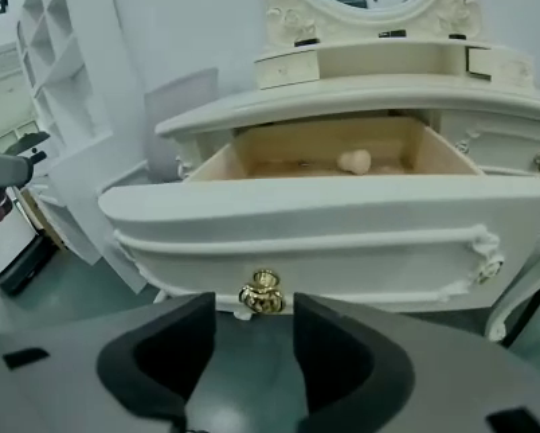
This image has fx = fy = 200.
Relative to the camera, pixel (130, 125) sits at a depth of 0.780 m.
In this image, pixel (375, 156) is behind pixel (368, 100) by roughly 0.111 m.
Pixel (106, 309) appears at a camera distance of 0.915 m.
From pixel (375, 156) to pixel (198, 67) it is 0.746 m.
